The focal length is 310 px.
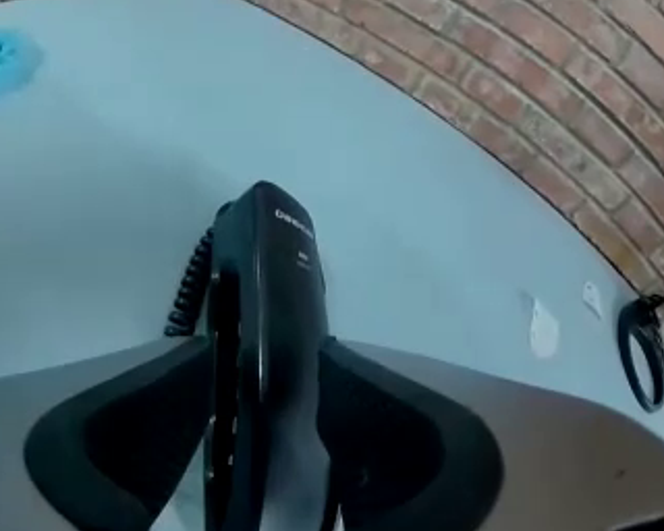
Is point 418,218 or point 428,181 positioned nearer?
point 418,218

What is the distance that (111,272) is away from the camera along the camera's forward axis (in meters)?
0.150

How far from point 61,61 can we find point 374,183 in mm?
353

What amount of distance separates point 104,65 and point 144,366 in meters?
0.323

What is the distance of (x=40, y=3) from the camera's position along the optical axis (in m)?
0.217

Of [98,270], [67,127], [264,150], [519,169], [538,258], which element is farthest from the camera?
[519,169]

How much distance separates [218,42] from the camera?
0.339 m

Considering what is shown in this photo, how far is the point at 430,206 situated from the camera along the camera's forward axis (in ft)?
1.101

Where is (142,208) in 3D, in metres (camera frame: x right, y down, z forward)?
(-0.122, -0.033, 0.177)

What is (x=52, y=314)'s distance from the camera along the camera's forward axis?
0.124 m

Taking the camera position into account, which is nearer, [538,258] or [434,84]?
[538,258]

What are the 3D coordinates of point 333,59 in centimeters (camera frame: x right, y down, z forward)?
(1.5, -34.5, 46.3)

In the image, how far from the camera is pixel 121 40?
25.2 cm

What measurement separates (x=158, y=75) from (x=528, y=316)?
0.454m

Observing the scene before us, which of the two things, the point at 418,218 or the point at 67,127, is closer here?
the point at 67,127

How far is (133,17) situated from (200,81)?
19.6 cm

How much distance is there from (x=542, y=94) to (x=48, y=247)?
2.029 feet

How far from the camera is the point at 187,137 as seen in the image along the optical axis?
0.741 feet

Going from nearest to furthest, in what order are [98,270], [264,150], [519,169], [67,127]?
[98,270], [67,127], [264,150], [519,169]

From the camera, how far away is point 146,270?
16.1cm

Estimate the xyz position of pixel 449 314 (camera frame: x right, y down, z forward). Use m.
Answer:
(0.095, 0.041, 0.264)

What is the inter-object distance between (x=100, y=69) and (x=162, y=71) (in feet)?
0.219

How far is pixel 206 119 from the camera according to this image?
249 millimetres
